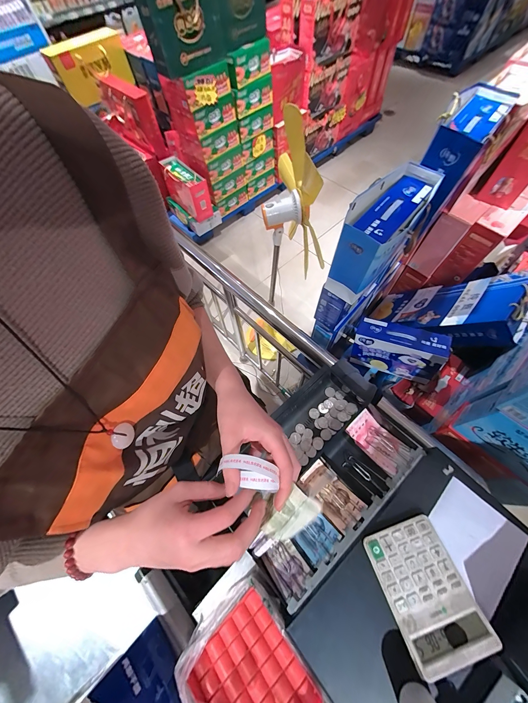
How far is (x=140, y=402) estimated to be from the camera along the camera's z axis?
251mm

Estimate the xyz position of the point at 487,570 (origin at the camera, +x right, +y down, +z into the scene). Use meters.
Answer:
(0.382, 0.375, 0.431)

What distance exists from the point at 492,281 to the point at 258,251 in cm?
156.6

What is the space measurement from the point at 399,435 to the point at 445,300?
3.004 ft

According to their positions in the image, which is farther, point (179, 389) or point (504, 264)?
point (504, 264)

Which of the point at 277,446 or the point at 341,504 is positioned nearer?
the point at 277,446

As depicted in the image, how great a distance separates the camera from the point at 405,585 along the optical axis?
1.283ft

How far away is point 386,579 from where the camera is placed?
1.299ft

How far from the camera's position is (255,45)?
1.477 meters

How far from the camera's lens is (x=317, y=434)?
579mm

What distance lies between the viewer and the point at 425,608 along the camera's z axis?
0.375m

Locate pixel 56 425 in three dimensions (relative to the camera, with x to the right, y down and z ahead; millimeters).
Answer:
(-160, 58, 195)

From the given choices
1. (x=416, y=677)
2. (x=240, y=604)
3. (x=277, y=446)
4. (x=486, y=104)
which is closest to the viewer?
(x=277, y=446)

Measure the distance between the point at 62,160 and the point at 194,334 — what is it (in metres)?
0.171

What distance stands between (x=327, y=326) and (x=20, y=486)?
100.8 cm

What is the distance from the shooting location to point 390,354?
3.474 ft

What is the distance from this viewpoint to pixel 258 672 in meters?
0.401

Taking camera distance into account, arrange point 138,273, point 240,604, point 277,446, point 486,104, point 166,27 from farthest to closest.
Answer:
point 166,27, point 486,104, point 240,604, point 277,446, point 138,273

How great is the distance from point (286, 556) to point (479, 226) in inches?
53.87

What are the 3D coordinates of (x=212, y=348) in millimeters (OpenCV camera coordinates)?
(-78, -5, 384)

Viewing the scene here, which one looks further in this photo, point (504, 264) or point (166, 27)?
point (504, 264)

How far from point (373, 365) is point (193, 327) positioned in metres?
1.060

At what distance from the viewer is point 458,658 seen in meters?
0.342
